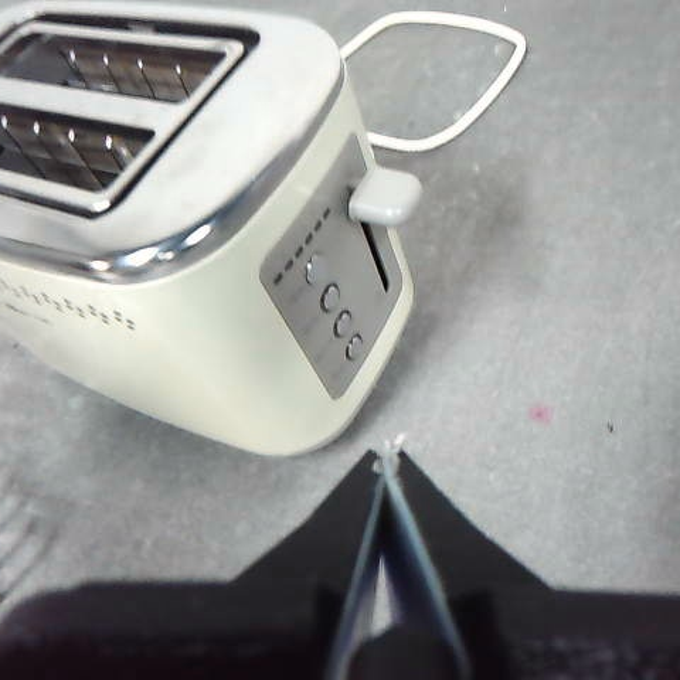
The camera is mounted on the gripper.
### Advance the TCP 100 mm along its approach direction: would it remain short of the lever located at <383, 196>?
Yes

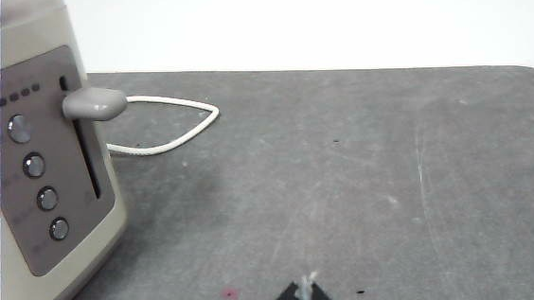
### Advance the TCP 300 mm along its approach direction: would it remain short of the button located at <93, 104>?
No

